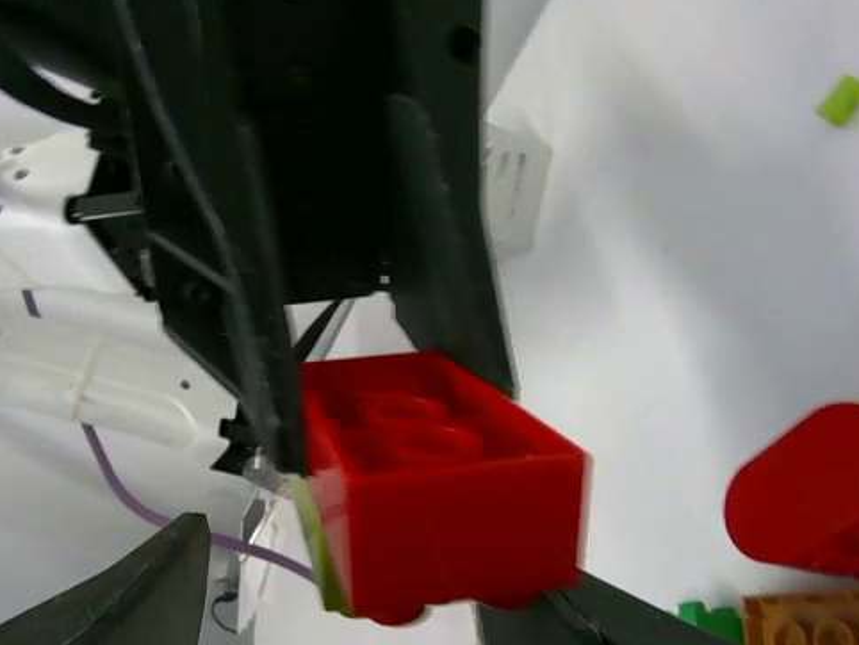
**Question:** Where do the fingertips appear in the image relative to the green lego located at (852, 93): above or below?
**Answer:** below

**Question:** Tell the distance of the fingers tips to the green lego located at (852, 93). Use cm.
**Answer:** 27.1 centimetres

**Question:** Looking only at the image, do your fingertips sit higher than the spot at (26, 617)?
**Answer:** yes

